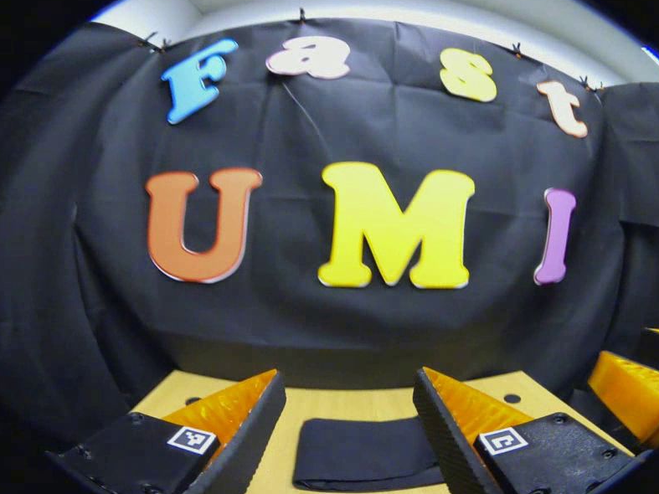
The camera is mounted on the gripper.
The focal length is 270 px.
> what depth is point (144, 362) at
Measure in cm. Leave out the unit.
60.9
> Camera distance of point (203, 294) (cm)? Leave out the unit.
57.1
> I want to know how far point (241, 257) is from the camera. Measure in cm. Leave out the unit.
56.4
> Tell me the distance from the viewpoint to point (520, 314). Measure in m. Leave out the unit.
0.550
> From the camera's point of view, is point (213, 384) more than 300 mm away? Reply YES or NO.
YES
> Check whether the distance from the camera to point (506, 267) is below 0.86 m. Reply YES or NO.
YES
